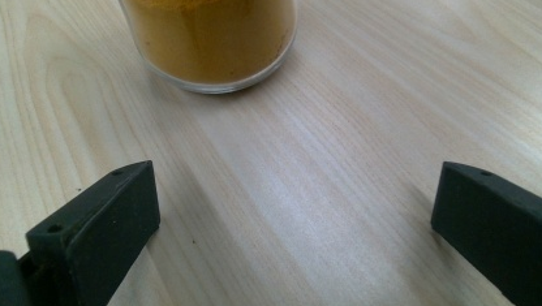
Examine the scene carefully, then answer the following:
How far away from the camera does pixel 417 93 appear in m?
0.16

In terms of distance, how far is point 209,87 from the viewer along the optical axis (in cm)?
15.1

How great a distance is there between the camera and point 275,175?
0.14 m

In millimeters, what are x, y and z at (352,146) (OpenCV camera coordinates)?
(42, -3, 145)

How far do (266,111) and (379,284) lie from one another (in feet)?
0.32

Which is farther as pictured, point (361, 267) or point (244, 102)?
point (244, 102)

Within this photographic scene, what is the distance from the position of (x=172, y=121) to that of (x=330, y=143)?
0.274 ft

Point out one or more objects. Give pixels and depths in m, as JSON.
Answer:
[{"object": "orange jar", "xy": [209, 39], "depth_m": 0.129}]

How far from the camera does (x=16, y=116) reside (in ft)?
0.49

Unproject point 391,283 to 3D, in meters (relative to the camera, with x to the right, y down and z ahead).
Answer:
(0.049, 0.053, 0.115)

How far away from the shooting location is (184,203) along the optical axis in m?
0.13

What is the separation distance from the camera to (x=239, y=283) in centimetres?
11.3

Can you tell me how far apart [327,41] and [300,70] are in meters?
0.03

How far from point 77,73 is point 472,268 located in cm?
22.3

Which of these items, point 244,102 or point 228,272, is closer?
point 228,272

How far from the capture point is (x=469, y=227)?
3.18 inches

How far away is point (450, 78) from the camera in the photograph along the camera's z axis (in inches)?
6.70
